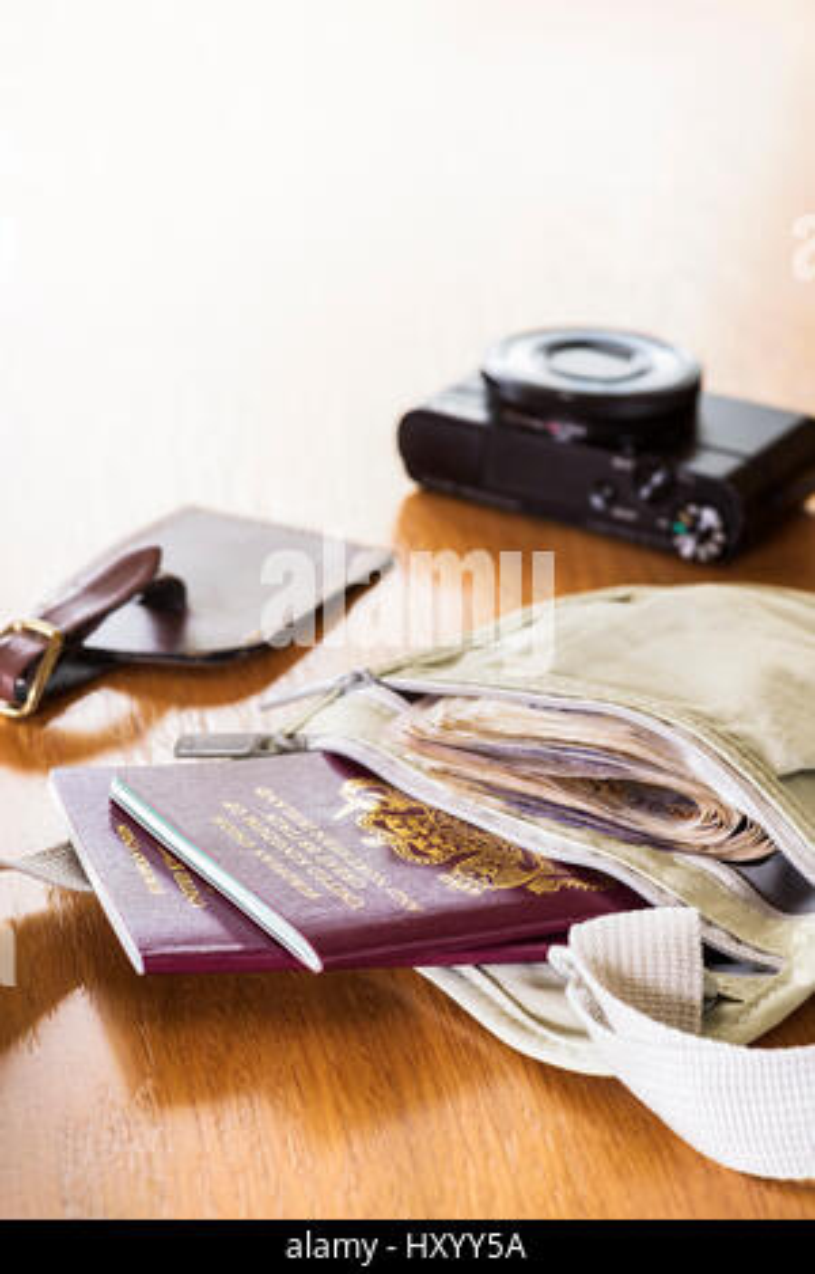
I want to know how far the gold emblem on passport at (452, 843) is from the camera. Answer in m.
0.497 metres
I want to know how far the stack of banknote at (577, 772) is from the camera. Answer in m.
0.505 metres
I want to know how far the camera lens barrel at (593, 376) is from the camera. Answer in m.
0.677 metres
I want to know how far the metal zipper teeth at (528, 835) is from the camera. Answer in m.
0.496 metres
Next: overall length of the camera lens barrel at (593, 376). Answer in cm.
5.4 centimetres
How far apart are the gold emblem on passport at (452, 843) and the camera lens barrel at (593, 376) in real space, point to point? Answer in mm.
210 millimetres
